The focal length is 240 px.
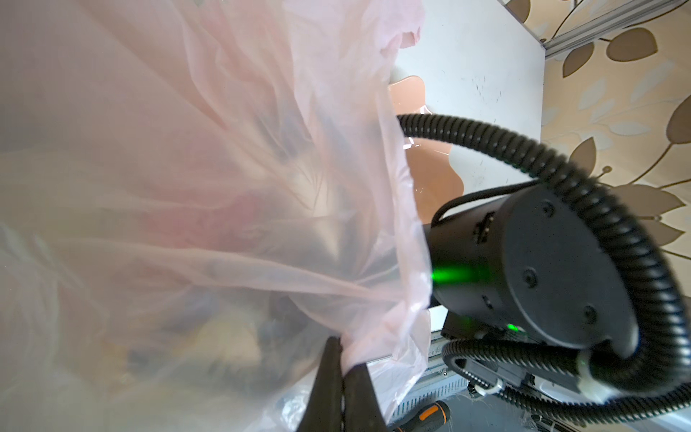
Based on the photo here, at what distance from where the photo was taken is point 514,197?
0.088m

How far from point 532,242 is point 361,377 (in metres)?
0.072

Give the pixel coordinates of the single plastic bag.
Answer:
[224,149]

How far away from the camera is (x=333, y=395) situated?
0.217 feet

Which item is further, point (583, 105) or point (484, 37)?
point (583, 105)

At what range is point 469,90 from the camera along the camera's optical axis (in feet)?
1.692

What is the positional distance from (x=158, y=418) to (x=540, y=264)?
0.235 metres

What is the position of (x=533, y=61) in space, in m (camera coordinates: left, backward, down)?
(-0.522, -0.665, -0.399)

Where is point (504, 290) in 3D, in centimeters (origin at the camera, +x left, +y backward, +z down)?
(-5.4, -8.2, 2.4)

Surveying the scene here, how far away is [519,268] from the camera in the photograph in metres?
0.081

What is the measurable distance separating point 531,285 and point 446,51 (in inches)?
20.74

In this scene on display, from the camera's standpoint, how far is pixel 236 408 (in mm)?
190

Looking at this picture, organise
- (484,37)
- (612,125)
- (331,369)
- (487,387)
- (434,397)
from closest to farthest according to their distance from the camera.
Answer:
(331,369) < (487,387) < (434,397) < (484,37) < (612,125)

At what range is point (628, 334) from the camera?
0.085 meters

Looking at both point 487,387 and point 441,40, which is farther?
point 441,40

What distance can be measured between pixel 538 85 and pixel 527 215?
0.843m

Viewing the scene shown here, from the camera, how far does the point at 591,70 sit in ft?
2.181

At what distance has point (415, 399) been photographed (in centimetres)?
43.8
